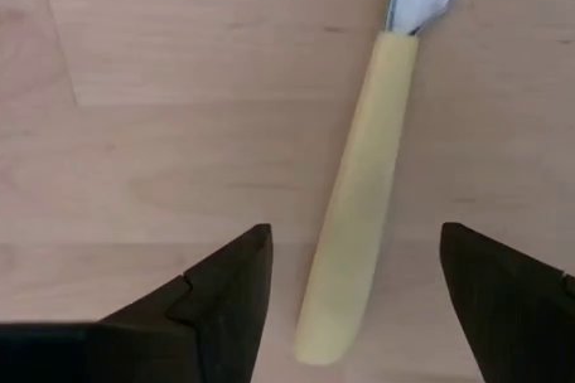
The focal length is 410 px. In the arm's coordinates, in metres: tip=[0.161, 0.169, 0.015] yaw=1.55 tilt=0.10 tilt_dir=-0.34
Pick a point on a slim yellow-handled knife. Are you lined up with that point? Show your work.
Slim yellow-handled knife: at (354, 198)
Where the gripper would land: (351, 199)
Gap right in the image ~ 0.001 m
Gap up in the image ~ 0.000 m
Image right, in the arm's axes = (cos(yaw), sin(yaw)) = (cos(1.55), sin(1.55)) = (0.021, 1.000)
Image up, in the arm's axes = (-sin(yaw), cos(yaw)) = (-1.000, 0.021)
Move = gap right * image right + gap up * image up = 0.001 * (0.021, 1.000) + 0.000 * (-1.000, 0.021) = (0.000, 0.001) m
Target = tip + move = (0.161, 0.169) + (0.000, 0.001) = (0.161, 0.170) m
Distance to move = sqrt(0.000**2 + 0.001**2) = 0.001 m
Lined up (within 0.02 m)? 0.001 < 0.02, so yes
